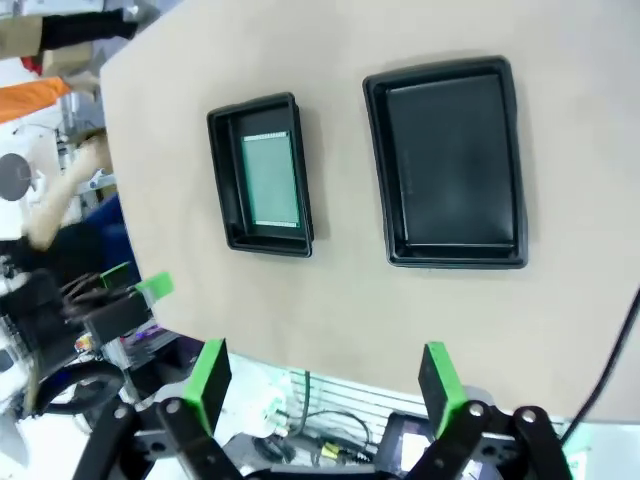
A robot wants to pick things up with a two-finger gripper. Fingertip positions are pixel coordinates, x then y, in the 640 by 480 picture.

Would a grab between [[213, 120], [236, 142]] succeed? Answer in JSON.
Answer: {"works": true}

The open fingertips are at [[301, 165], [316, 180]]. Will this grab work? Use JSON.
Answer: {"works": false, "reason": "off_balance"}

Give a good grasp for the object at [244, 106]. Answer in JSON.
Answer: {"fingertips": [[261, 221], [273, 262]]}

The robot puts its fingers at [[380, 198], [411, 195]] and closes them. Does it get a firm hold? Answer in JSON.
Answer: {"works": true}

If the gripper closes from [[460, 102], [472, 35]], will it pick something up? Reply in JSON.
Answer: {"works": true}

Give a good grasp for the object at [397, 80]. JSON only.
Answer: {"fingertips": [[498, 161], [531, 160]]}

